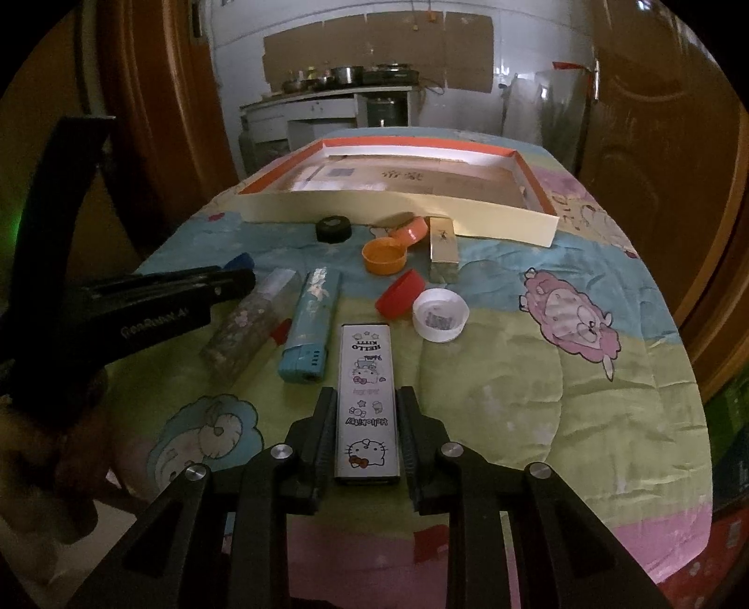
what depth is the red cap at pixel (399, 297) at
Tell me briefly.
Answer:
Somewhere near 5.9 inches.
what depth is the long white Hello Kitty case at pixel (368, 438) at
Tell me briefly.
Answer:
Somewhere near 4.1 inches.
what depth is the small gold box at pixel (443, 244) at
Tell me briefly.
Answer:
Somewhere near 7.3 inches.
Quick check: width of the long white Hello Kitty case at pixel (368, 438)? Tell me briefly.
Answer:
Looks like 0.9 inches.
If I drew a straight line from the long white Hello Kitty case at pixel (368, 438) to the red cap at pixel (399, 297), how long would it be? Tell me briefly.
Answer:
Around 2.9 inches.
